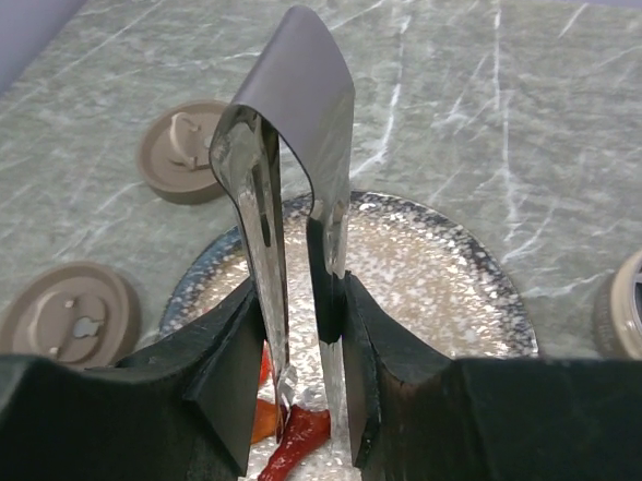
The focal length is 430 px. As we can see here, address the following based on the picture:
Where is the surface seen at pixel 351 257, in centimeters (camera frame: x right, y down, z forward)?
(2.4, 1.4, 34.9)

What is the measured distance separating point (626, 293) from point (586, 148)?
0.167m

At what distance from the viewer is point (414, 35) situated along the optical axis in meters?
0.472

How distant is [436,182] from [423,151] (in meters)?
0.037

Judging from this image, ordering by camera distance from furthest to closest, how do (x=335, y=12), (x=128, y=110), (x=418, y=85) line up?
(x=335, y=12) > (x=128, y=110) > (x=418, y=85)

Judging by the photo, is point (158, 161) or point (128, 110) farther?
point (128, 110)

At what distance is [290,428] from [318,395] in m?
0.032

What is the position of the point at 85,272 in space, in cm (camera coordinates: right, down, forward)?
(-20.2, 2.7, 36.5)

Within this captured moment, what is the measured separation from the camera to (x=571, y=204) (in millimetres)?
356

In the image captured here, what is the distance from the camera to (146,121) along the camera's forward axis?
46.3 cm

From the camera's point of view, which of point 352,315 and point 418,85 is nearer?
point 352,315

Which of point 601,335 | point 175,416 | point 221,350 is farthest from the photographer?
point 601,335

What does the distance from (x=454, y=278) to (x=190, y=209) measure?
243mm

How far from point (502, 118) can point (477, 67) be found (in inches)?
2.85

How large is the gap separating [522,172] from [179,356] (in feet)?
1.210

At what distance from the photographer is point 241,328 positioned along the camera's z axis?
0.096 meters

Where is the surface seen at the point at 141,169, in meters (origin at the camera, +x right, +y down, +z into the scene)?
(-0.172, -0.068, 0.407)

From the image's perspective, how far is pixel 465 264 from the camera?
329 millimetres

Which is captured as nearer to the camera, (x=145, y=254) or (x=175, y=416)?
(x=175, y=416)

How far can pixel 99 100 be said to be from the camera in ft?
1.599

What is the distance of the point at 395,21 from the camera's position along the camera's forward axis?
1.596 ft

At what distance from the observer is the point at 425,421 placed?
3.1cm

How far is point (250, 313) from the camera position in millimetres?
105
